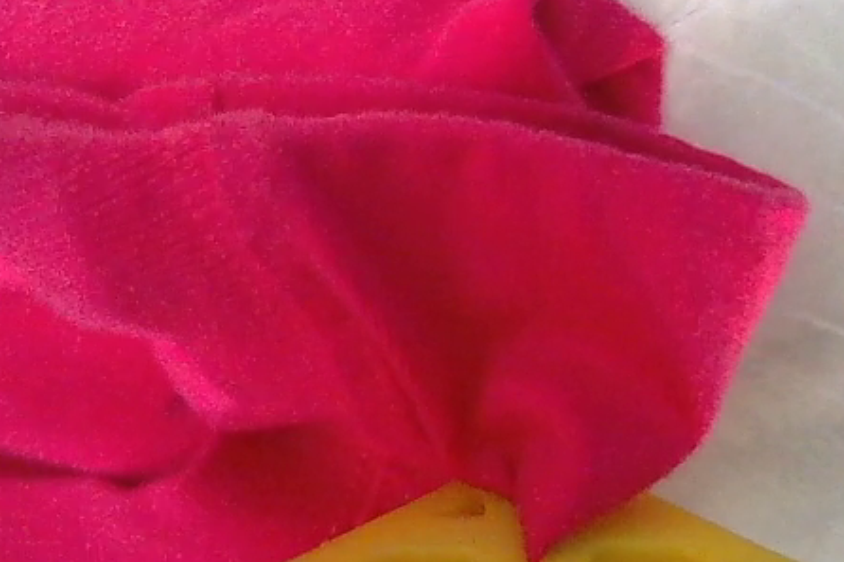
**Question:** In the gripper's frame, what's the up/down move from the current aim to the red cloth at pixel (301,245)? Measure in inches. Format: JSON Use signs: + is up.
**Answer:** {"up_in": 1.1}

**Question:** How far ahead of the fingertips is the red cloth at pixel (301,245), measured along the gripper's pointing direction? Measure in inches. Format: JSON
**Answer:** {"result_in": 0.6}

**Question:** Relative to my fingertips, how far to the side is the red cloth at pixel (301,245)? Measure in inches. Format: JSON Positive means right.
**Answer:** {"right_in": -1.2}

